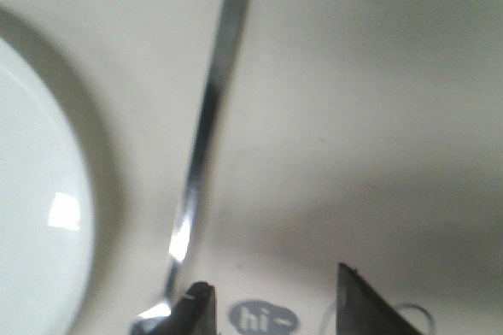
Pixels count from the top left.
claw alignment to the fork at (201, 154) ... 3.2 centimetres left and 2.6 centimetres up.
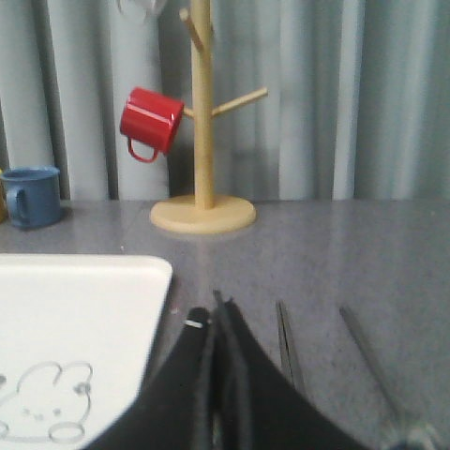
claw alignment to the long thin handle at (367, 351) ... 11.4 centimetres right and 14.4 centimetres down.
